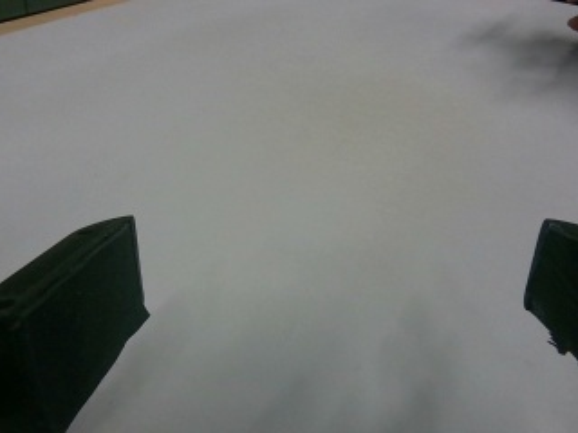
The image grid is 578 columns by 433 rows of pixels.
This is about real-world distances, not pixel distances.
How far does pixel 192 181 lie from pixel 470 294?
155mm

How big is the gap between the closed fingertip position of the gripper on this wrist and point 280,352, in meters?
0.061

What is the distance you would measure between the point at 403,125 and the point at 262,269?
6.15 inches

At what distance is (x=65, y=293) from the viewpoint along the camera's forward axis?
0.067 metres

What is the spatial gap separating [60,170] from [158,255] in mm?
95

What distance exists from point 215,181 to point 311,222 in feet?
0.203

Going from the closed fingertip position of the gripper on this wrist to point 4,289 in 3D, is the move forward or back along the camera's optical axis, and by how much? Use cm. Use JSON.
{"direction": "back", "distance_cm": 5.0}

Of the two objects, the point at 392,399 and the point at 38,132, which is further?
the point at 38,132

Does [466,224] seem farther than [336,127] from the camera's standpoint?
No

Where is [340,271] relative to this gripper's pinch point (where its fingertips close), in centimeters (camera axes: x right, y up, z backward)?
(1.2, -1.8, -6.7)

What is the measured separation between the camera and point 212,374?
14.5 centimetres

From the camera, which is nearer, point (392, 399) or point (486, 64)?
point (392, 399)

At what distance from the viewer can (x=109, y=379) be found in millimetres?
143

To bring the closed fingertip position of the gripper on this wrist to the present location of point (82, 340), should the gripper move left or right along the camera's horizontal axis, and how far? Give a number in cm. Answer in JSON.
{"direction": "left", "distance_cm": 4.9}

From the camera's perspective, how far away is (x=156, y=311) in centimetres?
16.4

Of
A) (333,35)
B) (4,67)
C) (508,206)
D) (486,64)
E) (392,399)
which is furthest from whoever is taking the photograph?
(333,35)

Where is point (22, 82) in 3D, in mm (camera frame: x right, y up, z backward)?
(-206, 104, -304)

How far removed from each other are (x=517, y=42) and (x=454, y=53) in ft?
0.271

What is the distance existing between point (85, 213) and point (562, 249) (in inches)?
8.02

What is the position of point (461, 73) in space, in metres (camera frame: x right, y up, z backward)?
(0.149, 0.124, -0.334)

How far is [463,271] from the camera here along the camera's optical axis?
0.595 feet

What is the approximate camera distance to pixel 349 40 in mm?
378

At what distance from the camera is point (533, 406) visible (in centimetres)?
13.8

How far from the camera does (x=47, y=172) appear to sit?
226 mm

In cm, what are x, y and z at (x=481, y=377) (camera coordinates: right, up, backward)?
(7.2, -6.1, -14.5)

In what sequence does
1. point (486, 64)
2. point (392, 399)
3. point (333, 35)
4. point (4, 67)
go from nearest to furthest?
point (392, 399) < point (4, 67) < point (486, 64) < point (333, 35)

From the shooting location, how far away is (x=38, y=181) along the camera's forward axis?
0.725ft
